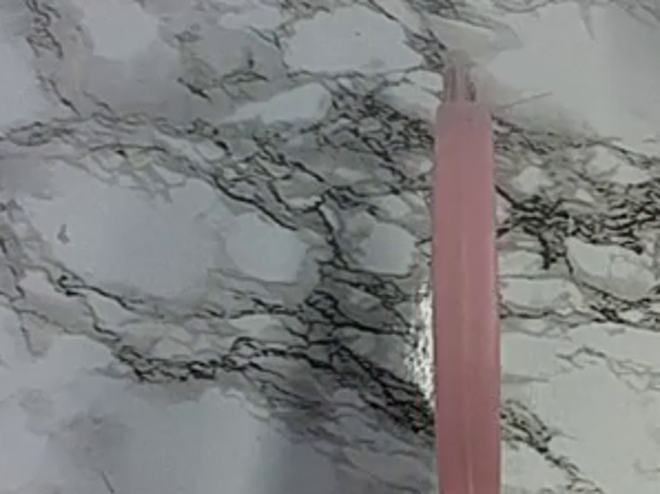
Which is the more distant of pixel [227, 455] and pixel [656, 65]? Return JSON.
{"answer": "pixel [656, 65]"}
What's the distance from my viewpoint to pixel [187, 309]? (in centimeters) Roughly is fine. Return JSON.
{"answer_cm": 26}
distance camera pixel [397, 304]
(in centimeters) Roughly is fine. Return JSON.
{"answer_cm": 27}
